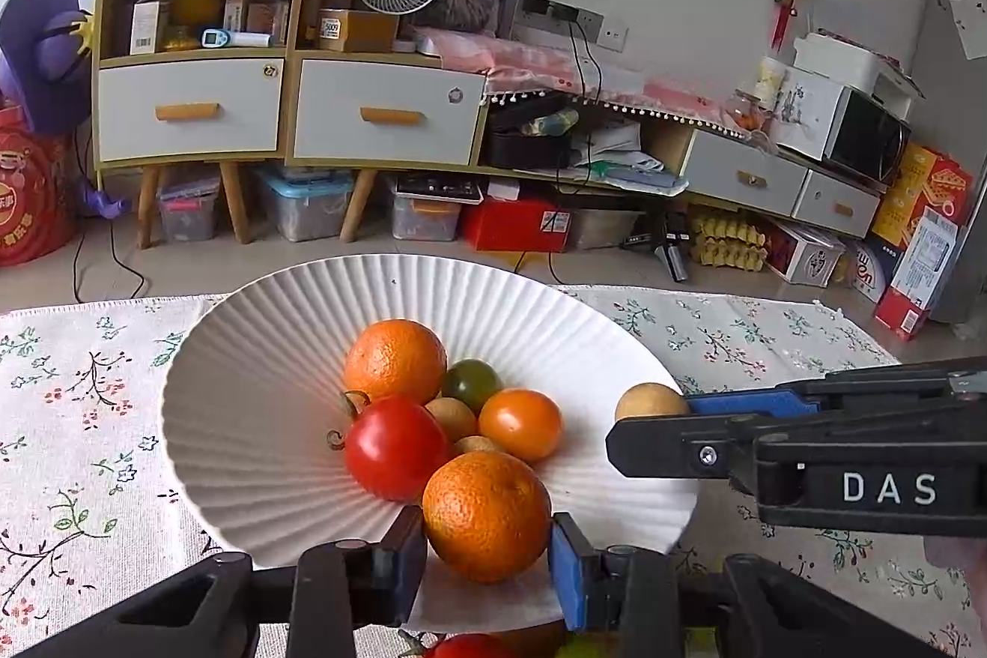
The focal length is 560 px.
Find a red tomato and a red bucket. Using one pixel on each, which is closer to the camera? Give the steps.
Red tomato: pixel (396, 444), depth ≈ 18.3 cm
Red bucket: pixel (30, 204), depth ≈ 78.4 cm
Depths: 18.3 < 78.4
Closer: red tomato
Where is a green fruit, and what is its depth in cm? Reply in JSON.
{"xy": [471, 380], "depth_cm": 22.8}
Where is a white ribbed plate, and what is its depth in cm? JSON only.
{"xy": [250, 400], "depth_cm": 19.6}
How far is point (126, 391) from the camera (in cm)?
22.0
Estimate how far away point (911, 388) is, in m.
0.131
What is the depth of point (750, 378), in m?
0.345
